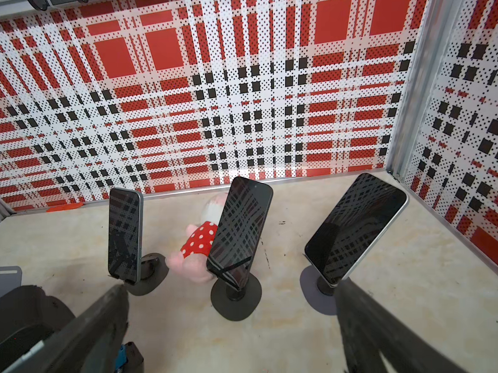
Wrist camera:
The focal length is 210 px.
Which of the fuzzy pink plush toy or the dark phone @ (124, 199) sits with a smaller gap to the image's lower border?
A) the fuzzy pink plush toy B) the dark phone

A

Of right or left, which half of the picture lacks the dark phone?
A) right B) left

A

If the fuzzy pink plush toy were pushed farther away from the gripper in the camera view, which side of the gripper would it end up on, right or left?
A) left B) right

A

